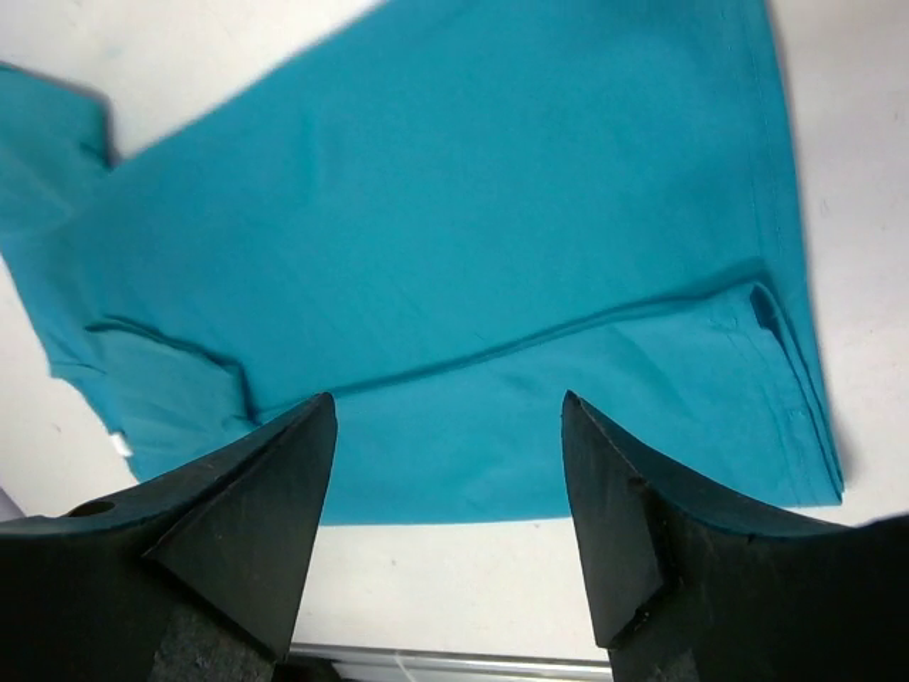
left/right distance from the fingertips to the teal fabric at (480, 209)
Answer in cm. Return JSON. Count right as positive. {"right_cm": 1.2}
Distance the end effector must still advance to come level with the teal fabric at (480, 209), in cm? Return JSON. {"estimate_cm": 15.6}
